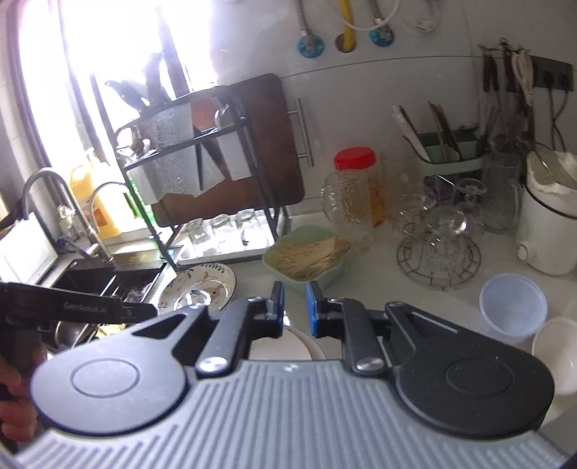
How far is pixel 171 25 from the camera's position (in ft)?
1.619

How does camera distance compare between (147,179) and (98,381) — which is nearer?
(98,381)

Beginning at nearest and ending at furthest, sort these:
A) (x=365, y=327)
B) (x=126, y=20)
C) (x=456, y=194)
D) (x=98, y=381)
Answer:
(x=98, y=381)
(x=365, y=327)
(x=456, y=194)
(x=126, y=20)

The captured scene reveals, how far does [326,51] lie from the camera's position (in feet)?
1.613

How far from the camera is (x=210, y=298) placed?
51.8cm

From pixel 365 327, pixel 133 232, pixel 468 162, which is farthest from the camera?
pixel 133 232

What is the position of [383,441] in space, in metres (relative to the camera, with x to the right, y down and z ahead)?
(0.016, 0.038, 0.032)

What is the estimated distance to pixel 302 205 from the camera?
2.339 feet

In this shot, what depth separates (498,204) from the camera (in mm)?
425

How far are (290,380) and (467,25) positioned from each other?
72.9cm

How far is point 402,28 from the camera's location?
0.432 metres

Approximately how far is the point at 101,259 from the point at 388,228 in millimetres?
975

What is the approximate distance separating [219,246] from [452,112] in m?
0.665

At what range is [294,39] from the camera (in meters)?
0.480

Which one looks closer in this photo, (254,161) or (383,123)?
(254,161)

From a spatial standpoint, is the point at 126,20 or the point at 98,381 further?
the point at 126,20

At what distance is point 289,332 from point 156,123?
453 millimetres

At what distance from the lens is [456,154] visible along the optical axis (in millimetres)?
471

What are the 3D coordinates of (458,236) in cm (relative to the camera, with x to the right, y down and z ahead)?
(23.8, 2.2, 32.6)

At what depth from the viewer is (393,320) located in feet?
0.254

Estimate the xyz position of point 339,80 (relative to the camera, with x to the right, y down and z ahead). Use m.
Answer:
(0.105, -0.307, 0.521)

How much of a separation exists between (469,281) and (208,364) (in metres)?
0.474

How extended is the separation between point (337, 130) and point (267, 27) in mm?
288
